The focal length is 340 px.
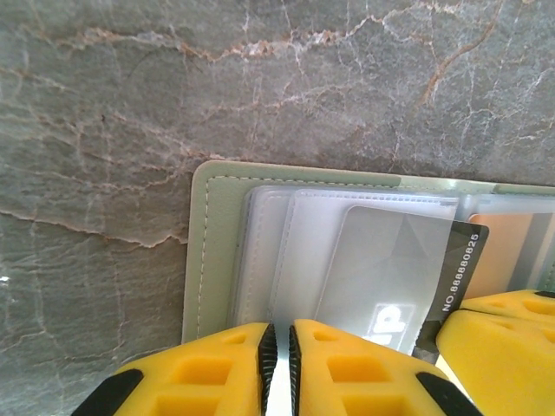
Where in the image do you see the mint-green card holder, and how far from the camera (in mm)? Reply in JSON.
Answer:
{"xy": [212, 251], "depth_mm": 86}

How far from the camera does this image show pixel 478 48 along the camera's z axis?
0.320 ft

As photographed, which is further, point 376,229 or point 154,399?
point 376,229

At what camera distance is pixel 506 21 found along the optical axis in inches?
3.87

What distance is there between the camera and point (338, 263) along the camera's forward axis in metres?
0.092

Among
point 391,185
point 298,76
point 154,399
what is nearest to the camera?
point 154,399

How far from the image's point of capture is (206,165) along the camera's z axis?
0.078 m

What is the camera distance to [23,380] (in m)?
0.079

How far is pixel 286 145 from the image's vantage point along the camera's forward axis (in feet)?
0.278

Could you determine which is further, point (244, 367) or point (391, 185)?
point (391, 185)

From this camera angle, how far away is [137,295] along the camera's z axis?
0.271ft

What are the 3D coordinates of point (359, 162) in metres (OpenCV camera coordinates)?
(0.024, -0.013, 0.095)

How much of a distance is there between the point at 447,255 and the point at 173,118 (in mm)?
86

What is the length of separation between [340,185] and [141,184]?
0.051 meters

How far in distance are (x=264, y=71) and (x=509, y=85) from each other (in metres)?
0.084

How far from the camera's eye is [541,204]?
128mm

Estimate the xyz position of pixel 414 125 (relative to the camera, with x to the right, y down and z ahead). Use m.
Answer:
(0.041, -0.024, 0.098)

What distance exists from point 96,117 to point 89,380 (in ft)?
0.214
